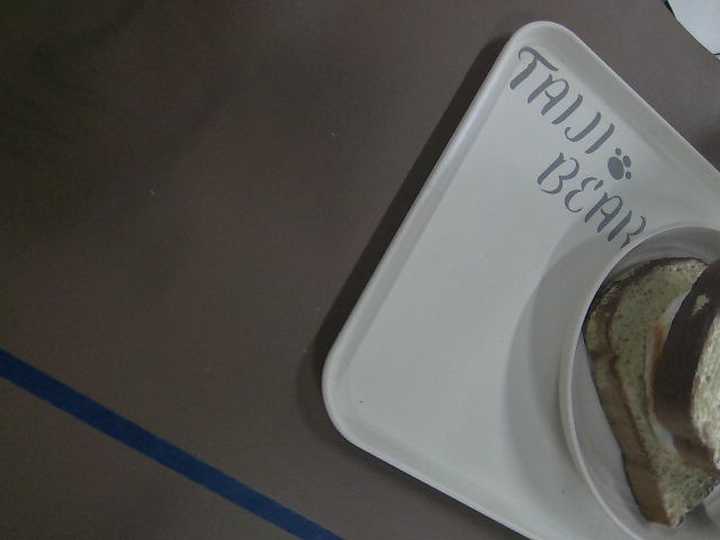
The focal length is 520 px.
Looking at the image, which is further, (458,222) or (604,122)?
(604,122)

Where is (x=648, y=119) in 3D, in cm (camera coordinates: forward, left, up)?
(35.4, -19.5, 10.4)

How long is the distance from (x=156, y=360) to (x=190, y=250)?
57mm

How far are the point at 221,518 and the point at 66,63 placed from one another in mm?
237

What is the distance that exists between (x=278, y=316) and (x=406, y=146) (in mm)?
123

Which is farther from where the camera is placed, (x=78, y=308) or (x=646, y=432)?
(x=646, y=432)

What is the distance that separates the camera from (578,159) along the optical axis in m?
0.339

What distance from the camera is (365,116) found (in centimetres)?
30.0

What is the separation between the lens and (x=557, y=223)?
331 millimetres

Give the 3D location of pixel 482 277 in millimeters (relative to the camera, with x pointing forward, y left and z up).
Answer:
(313, -73, -3)

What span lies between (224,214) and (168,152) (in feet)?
0.136

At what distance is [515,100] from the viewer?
1.074 feet

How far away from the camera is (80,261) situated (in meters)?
0.250

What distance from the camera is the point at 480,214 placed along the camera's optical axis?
315mm

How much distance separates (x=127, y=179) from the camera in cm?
25.9

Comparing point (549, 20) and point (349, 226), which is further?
point (549, 20)

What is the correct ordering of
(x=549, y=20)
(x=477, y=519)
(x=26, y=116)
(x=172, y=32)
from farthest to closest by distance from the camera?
(x=549, y=20) > (x=477, y=519) > (x=172, y=32) > (x=26, y=116)

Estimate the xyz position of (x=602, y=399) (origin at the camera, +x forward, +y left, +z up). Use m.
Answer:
(0.328, -0.152, -0.080)

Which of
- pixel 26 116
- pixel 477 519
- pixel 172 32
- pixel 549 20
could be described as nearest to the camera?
pixel 26 116

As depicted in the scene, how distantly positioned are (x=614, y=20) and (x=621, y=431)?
0.273 m

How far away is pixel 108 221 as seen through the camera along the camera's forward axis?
0.836 ft

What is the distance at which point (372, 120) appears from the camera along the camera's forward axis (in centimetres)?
30.1

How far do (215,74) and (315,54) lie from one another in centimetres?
5.7
